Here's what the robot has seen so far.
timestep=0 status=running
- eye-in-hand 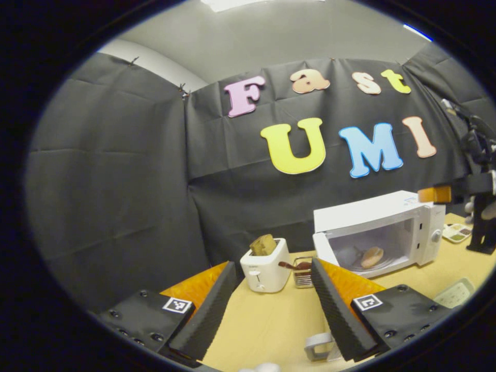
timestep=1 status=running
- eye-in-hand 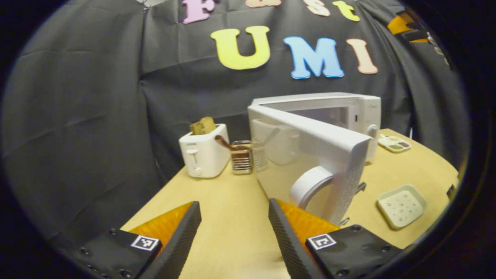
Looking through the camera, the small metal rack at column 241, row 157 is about 22.3 inches away.
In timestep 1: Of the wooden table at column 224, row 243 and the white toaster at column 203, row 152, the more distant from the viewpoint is the white toaster.
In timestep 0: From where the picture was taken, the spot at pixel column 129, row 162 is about 25.0 inches away.
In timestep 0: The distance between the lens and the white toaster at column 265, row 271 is 18.3 inches.
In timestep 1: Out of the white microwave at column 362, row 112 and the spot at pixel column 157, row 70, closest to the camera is the white microwave at column 362, row 112.
